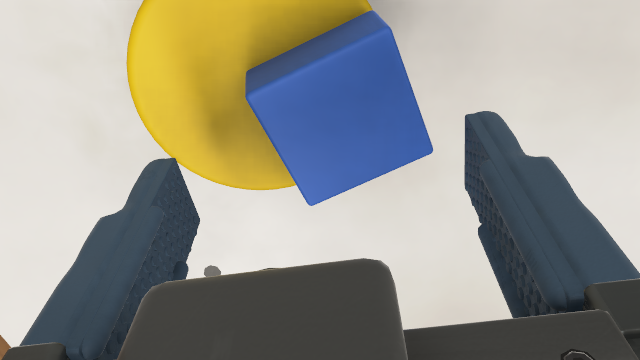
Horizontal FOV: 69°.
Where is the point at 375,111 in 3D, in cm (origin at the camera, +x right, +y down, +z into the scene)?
(2.0, -2.5, 16.9)

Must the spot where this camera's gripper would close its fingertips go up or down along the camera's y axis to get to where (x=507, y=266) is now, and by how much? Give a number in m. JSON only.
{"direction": "down", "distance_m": 0.025}

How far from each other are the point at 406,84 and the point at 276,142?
5.1 cm

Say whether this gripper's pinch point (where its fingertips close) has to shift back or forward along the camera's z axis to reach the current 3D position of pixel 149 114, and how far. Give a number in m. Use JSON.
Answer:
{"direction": "forward", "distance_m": 0.028}

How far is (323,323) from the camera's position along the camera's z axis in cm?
4.9

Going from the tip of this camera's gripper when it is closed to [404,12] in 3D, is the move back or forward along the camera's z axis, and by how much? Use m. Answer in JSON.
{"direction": "forward", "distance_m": 0.100}

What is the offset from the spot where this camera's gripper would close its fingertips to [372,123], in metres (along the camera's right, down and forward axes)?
(0.019, -0.018, 0.013)

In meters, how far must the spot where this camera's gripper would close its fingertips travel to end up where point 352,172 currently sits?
0.03

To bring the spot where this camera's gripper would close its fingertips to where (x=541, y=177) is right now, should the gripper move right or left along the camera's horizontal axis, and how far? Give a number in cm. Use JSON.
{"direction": "right", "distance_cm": 5.3}

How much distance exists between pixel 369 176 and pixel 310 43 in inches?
2.20

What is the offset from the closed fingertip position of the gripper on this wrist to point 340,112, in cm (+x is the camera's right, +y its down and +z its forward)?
(0.7, -2.1, 0.9)

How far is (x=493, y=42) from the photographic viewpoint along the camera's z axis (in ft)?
0.90

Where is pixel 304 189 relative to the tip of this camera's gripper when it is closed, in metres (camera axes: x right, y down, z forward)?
(-0.007, 0.007, 0.025)

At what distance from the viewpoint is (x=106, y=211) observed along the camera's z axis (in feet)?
1.00

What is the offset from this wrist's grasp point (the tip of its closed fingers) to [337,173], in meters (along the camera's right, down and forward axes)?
(0.006, 0.001, 0.023)

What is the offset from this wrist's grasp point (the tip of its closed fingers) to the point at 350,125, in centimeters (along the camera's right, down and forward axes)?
(1.0, -1.7, 1.3)

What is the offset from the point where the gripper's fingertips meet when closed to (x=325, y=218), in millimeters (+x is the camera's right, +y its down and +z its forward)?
(3, 30, 172)

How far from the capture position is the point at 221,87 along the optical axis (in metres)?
0.18

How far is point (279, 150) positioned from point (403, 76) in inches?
2.05

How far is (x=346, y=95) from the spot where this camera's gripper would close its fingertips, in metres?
0.03
